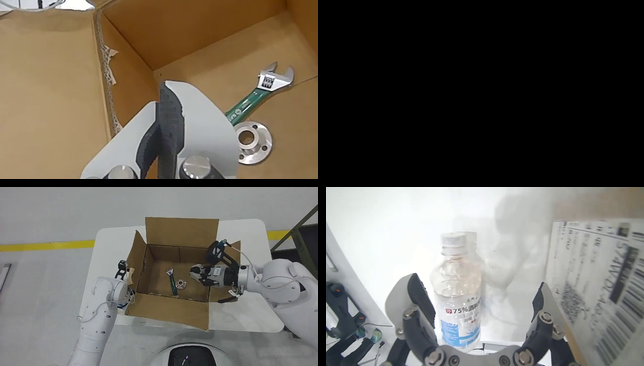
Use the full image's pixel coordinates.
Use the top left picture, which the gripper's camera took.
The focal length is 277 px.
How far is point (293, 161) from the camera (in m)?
0.316
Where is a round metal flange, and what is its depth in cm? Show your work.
Location: (251, 143)
Edges: (252, 122), (256, 163)
Span in pixels = √((256 − 252)² + (163 − 122)²) = 41 px
Actual span ≈ 5.1 cm
Distance = focal length × actual span / span in pixels = 277 × 5.1 / 41 = 34.5 cm
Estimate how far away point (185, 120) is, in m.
0.100
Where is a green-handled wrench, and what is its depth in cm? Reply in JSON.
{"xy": [259, 88], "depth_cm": 35.5}
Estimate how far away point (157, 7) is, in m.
0.322
